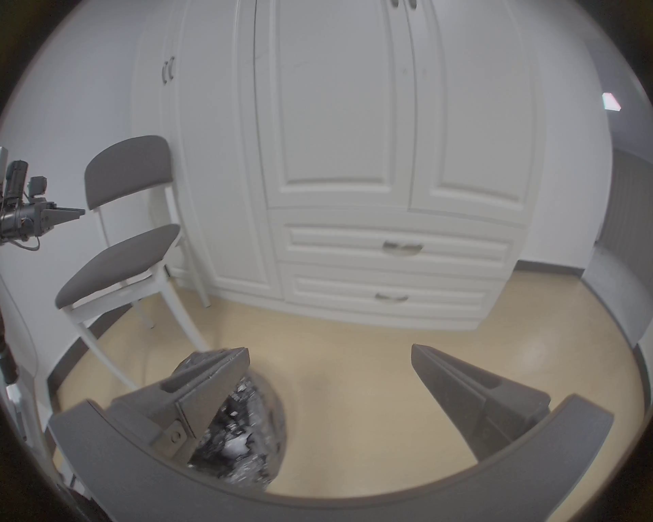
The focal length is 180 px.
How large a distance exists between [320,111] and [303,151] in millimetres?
107

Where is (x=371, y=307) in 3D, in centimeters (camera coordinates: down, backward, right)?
(16.4, -60.3, 15.9)

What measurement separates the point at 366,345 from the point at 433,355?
0.576 metres

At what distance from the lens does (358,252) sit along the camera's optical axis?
0.509 metres

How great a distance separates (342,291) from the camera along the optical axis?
59.7cm

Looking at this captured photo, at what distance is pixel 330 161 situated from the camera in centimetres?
40.4

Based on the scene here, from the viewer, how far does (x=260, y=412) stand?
0.702 ft

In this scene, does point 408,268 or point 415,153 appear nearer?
point 415,153

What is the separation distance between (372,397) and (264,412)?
0.350 metres

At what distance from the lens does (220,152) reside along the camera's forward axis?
44.0 cm

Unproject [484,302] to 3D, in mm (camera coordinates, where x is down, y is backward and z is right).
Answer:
(144, -483, 556)

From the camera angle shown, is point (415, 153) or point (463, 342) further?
point (463, 342)

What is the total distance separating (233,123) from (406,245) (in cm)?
60.6

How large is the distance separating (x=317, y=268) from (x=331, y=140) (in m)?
0.373

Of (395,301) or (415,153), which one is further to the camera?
(395,301)

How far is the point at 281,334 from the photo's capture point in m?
0.643

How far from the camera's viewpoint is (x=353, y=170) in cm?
40.3

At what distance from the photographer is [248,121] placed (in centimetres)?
38.1

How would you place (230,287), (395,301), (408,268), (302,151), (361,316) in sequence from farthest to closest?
(230,287), (361,316), (395,301), (408,268), (302,151)

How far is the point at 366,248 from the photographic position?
497 mm

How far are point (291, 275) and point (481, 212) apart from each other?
2.009 feet

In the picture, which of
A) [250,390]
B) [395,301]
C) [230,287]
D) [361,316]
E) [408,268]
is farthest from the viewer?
[230,287]

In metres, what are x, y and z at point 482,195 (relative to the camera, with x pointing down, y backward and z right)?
(-0.168, -0.346, 0.402)
